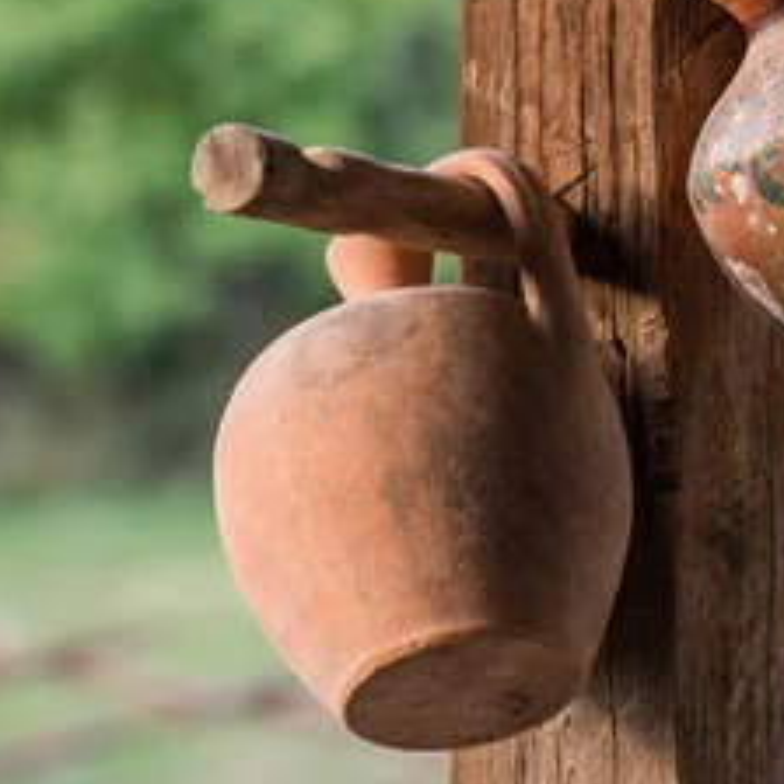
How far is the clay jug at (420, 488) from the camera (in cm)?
93.2
